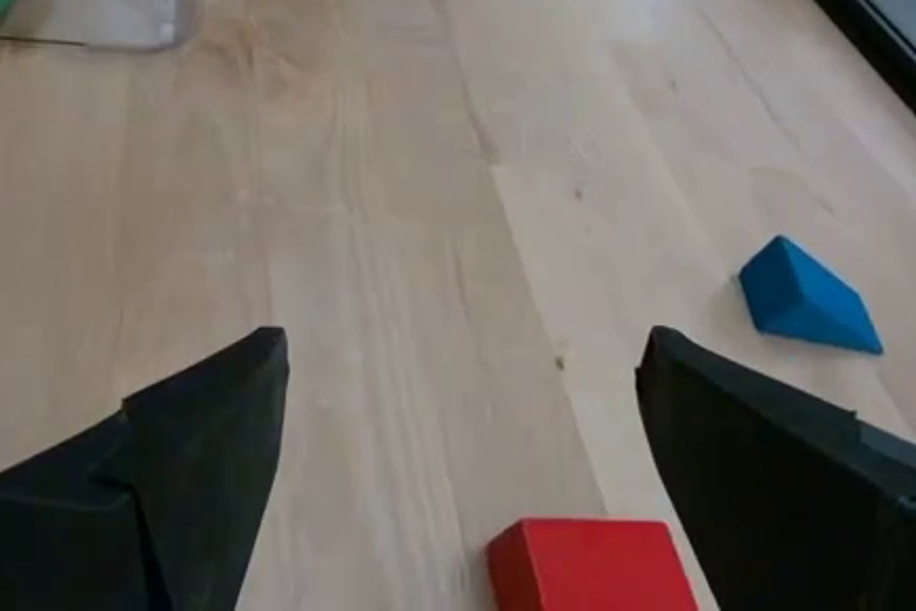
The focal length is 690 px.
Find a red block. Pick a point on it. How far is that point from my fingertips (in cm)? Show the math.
Where the fingertips would meet: pixel (476, 351), depth ≈ 10.9 cm
Red block: pixel (593, 565), depth ≈ 17.5 cm
Forward = object depth - fingertip depth = 17.5 - 10.9 = 6.6 cm
Right of the fingertips ≈ 3.7 cm
Down from the fingertips ≈ 6.6 cm
Straight-line distance = √(forward² + right² + down²) = √(6.6² + 3.7² + 6.6²) = 10.0 cm
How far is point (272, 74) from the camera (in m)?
0.288
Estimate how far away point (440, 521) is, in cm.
19.0
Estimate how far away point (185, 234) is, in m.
0.227
